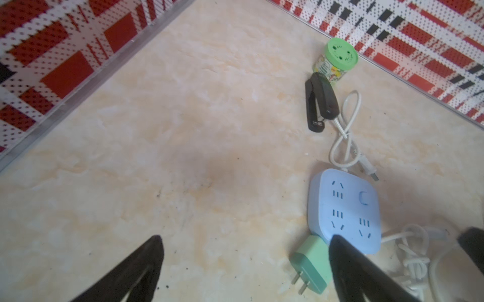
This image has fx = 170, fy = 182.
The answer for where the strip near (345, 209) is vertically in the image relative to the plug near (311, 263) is up.
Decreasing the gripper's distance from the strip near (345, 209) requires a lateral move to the right.
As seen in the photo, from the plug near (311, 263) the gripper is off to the left.
